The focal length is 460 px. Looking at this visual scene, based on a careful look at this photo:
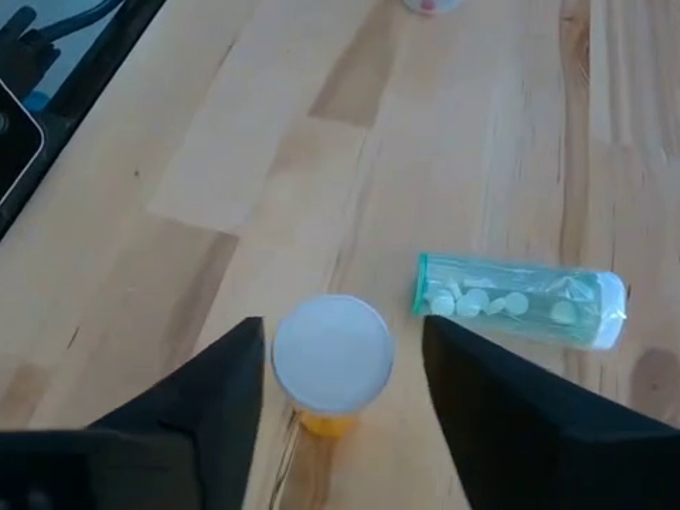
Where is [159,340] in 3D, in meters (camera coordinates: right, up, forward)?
(-0.064, -0.030, 0.159)

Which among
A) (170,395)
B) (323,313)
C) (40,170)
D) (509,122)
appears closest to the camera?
(170,395)

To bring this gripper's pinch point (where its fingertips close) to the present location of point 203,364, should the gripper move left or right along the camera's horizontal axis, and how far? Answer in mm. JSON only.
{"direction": "left", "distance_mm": 26}

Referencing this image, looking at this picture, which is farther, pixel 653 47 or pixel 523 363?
pixel 653 47

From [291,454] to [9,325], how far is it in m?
0.113

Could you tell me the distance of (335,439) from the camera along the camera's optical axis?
5.75 inches

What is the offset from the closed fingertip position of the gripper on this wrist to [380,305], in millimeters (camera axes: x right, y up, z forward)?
(11, 0, 59)

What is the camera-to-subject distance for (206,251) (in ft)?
0.579

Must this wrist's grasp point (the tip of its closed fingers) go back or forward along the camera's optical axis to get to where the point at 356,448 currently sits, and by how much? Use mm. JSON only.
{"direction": "forward", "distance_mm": 36}

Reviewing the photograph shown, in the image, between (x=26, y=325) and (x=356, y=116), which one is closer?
(x=26, y=325)

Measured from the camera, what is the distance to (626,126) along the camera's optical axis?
215 mm

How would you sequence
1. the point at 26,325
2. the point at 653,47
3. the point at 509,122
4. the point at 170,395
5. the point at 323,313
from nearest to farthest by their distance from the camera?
the point at 170,395, the point at 323,313, the point at 26,325, the point at 509,122, the point at 653,47

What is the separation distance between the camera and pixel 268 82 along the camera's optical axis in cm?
22.2

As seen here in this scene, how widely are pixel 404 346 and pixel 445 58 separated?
0.152 metres

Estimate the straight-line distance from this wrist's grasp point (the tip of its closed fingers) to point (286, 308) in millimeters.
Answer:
61

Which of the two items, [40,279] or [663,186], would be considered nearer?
[40,279]

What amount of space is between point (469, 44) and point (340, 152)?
0.098m

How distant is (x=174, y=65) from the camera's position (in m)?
0.226

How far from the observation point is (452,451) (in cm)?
9.2

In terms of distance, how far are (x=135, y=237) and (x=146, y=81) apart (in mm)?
91

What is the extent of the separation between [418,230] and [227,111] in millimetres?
105

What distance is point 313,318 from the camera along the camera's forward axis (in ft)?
0.336

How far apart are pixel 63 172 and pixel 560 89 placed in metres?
0.232

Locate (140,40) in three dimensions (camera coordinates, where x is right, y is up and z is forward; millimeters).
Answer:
(-106, 114, 235)

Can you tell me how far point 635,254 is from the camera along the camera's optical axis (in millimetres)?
183

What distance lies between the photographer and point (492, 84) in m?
0.226

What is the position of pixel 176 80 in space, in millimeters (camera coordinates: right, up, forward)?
(-81, 87, 221)
